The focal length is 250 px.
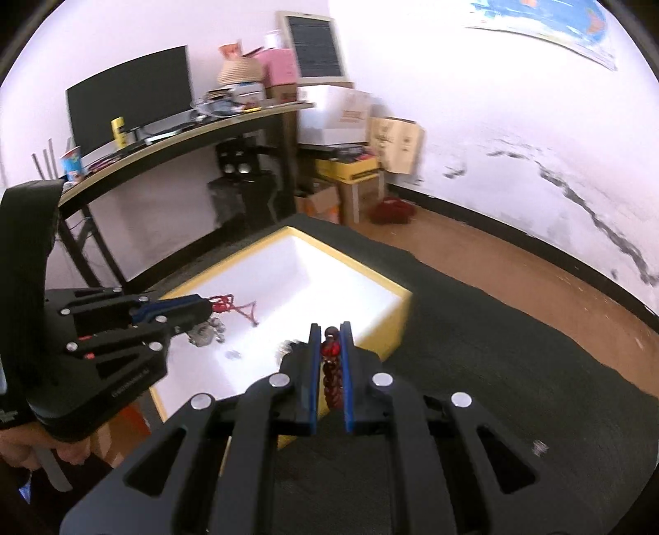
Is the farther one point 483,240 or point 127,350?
point 483,240

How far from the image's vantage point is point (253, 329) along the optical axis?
1.304 ft

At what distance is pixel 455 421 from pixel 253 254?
39.0 cm

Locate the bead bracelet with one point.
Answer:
(331, 370)

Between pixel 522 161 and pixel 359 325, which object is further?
pixel 522 161

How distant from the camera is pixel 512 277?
105.6 cm

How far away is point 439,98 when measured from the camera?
1.122m

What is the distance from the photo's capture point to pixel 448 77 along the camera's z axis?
1006 millimetres

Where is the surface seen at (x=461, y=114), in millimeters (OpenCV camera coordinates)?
(741, -881, 1092)

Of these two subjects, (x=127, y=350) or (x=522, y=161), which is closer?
(x=127, y=350)

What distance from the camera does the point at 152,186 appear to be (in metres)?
1.007

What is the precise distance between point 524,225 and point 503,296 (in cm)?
53.6

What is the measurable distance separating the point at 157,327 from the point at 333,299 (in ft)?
1.096

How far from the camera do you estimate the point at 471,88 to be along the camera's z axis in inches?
37.53

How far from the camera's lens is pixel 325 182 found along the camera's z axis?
1.357 metres

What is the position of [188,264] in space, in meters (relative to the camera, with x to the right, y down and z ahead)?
(-0.854, -0.030, 1.337)

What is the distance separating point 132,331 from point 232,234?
1301 mm

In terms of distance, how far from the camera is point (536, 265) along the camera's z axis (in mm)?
1102
